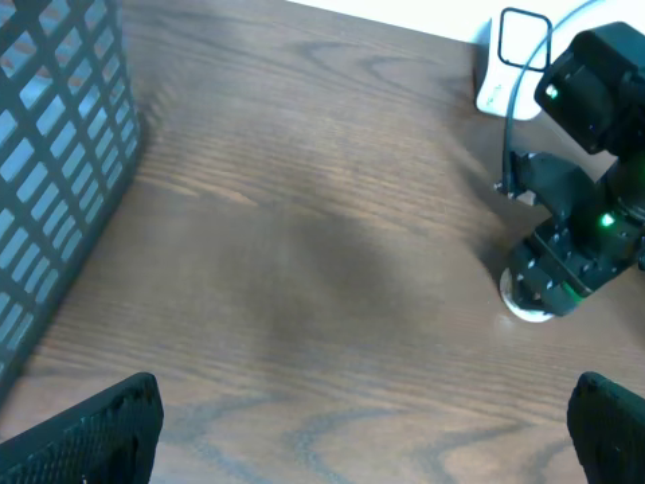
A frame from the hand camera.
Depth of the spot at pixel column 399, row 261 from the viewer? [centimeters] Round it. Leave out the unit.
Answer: 45
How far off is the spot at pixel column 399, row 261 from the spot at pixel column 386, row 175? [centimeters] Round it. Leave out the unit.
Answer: 11
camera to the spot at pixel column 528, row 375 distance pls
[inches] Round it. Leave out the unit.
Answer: 16
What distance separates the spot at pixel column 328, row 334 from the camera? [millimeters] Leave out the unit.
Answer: 403
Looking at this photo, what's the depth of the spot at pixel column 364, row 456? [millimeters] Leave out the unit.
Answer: 359
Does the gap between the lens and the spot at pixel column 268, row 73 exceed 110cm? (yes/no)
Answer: no
